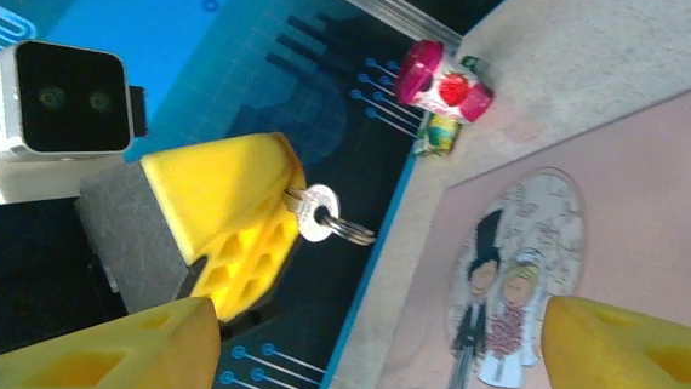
**Is my end effector aligned on the key at 315,205 inside 3 centimeters?**
Yes

**How far is the key at 315,205 in front of your fingers, counting only the gripper's forward direction, in cm? A rough figure will do. Reply in plain English.**
Roughly 4 centimeters.

